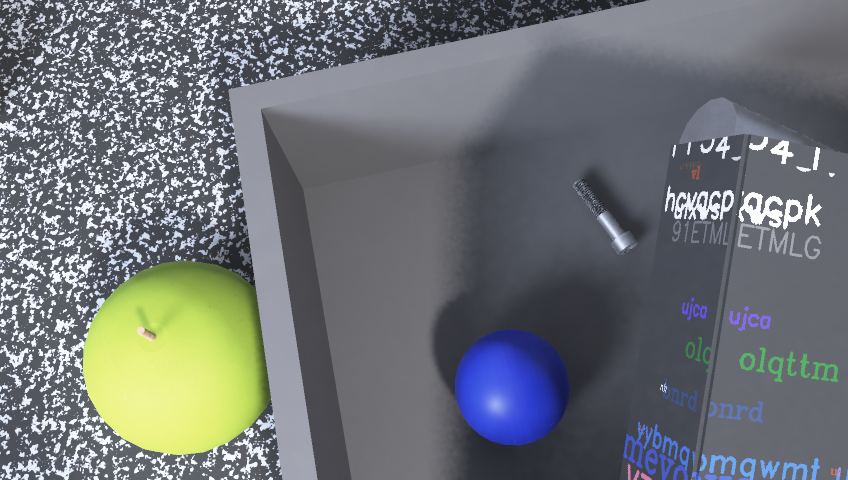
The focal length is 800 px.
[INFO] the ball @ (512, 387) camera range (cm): 27
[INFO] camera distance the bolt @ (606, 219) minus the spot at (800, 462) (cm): 15
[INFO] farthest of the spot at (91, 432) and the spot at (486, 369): spot at (91, 432)
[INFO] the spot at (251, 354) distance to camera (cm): 27
